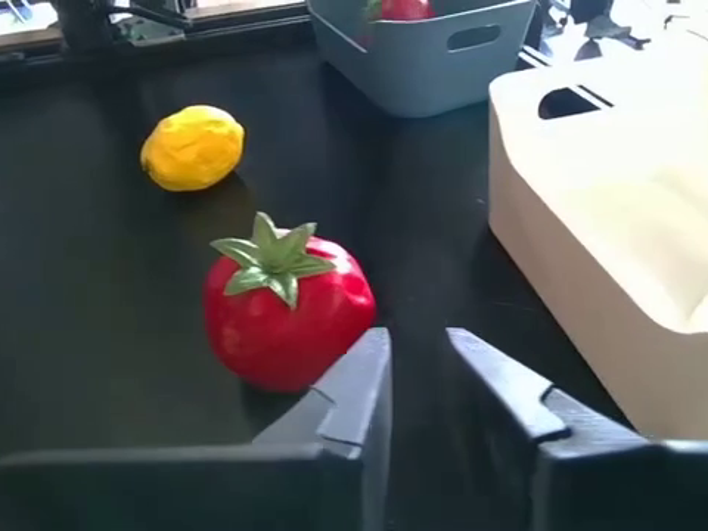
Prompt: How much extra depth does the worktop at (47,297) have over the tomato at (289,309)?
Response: 9.2 centimetres.

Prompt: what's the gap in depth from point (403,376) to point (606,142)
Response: 7.1 centimetres.

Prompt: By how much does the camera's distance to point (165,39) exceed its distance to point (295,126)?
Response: 9.9 centimetres.

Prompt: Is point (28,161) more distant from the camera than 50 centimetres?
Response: Nope.

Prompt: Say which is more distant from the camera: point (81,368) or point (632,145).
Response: Point (632,145).

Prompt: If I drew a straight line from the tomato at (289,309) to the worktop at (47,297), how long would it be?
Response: 17.0 centimetres.

